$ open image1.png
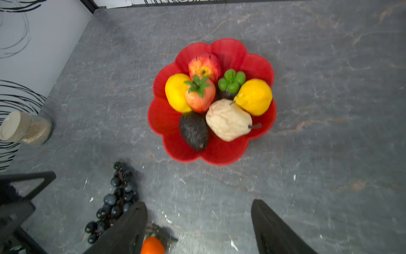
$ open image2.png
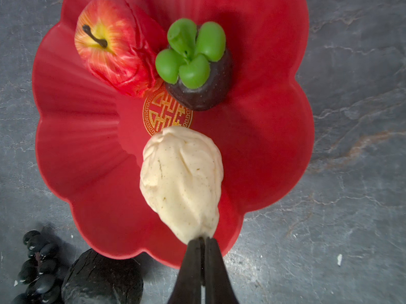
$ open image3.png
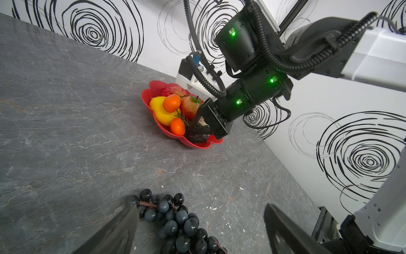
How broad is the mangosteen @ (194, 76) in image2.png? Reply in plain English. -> The mangosteen @ (194, 76) in image2.png is approximately 5.6 cm in width.
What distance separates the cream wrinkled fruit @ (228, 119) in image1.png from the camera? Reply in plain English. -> The cream wrinkled fruit @ (228, 119) in image1.png appears at a camera distance of 23.3 cm.
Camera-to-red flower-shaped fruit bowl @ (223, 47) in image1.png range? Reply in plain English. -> The estimated depth of the red flower-shaped fruit bowl @ (223, 47) in image1.png from the camera is 30.8 cm.
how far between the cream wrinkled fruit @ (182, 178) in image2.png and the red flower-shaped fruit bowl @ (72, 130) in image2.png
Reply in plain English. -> The distance from the cream wrinkled fruit @ (182, 178) in image2.png to the red flower-shaped fruit bowl @ (72, 130) in image2.png is 15.5 cm.
